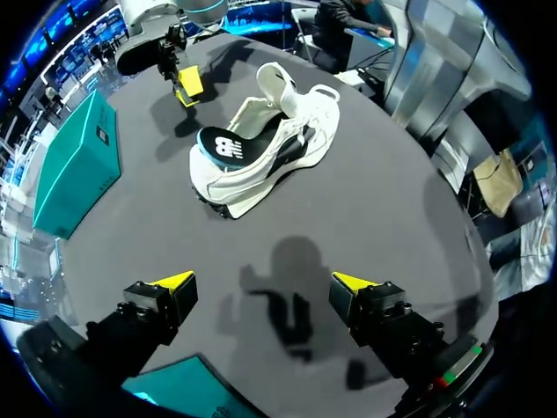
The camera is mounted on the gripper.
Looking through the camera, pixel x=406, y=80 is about 429 mm away.
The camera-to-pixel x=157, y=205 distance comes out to 288 mm.
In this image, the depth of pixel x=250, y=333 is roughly 224 mm.
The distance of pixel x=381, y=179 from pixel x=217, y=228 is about 293 mm.
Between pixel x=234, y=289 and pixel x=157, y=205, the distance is 204 mm.
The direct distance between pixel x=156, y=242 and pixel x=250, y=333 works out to 213 mm.
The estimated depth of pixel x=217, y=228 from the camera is 275 mm.
